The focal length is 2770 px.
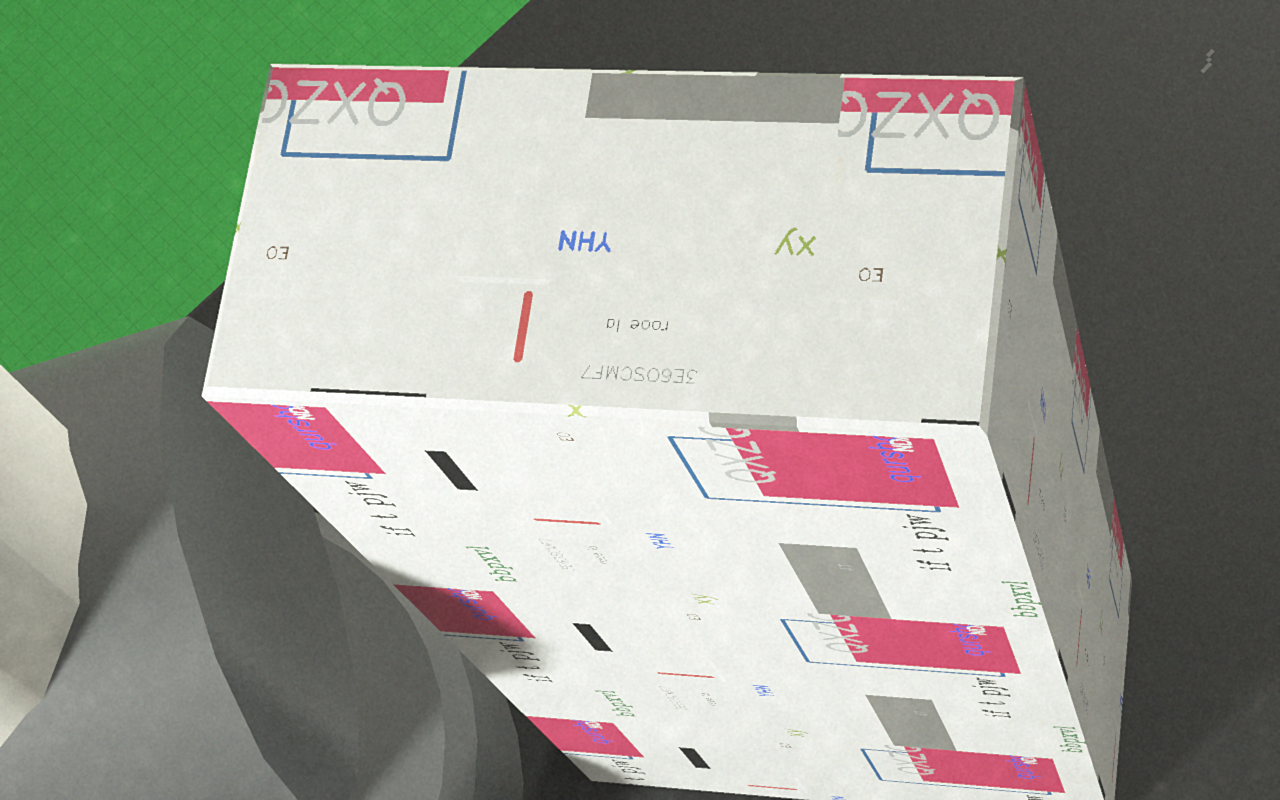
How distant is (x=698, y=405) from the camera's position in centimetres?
28.3

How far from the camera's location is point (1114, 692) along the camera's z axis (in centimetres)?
42.5

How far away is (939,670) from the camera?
1.184 feet

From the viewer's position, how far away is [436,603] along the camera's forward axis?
14.34 inches

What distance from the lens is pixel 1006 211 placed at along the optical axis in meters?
0.284

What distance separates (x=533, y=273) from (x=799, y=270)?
29 mm

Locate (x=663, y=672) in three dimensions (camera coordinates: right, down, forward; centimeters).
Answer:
(0.3, 3.8, 38.2)

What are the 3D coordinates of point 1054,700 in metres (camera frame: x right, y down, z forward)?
(0.055, 0.040, 0.367)

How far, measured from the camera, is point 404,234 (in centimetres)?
29.9

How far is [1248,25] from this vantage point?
18.84 inches

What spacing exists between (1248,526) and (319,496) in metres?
0.181

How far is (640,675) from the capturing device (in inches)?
15.16

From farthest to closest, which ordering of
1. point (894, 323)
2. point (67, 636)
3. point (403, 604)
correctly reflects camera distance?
point (403, 604) → point (67, 636) → point (894, 323)

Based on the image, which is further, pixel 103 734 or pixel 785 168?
pixel 103 734

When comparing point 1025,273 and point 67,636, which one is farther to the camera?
point 67,636

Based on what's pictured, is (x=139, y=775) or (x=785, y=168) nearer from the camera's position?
(x=785, y=168)

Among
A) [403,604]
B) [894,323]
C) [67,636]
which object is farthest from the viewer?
[403,604]

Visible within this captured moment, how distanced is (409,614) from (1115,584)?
0.109m

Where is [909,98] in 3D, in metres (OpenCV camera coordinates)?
(0.028, -0.032, 0.291)

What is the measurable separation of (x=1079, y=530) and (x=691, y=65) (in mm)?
164

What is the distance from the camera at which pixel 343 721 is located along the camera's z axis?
0.385 metres

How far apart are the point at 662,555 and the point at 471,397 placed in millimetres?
49

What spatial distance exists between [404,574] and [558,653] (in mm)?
35
